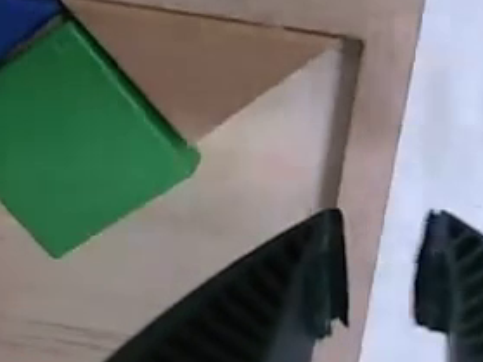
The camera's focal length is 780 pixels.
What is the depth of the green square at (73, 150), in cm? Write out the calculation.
Real size ~ 3.6 cm
Edge pixels: (0, 68), (128, 211)
Size in pixels = sqrt((128 - 0)**2 + (211 - 68)**2) = 192 px
Depth = focal length * real size / size in pixels = 780 * 3.6 / 192 = 14.6 cm
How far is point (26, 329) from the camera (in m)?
0.175
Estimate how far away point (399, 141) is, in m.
0.157
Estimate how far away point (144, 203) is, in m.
0.157
